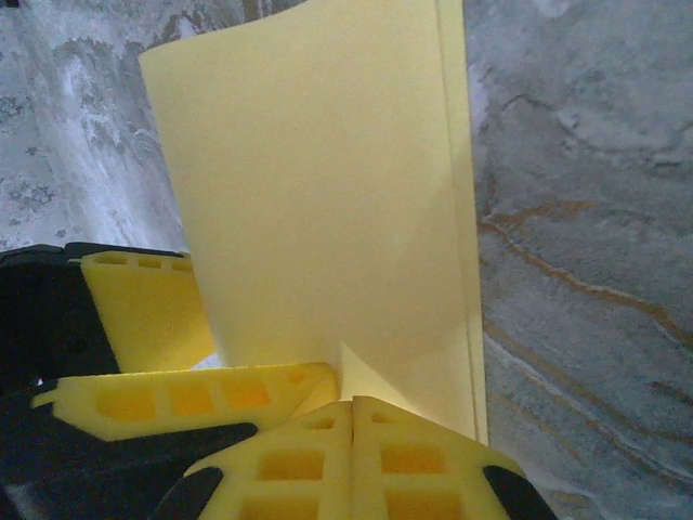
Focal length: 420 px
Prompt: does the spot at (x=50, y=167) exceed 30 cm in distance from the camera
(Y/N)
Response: Y

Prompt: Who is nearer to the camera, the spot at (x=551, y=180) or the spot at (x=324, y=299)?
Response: the spot at (x=551, y=180)

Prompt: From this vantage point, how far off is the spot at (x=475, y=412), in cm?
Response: 8.5 cm

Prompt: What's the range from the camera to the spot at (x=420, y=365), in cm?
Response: 9.3 cm

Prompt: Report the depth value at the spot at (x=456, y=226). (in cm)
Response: 7.4 cm

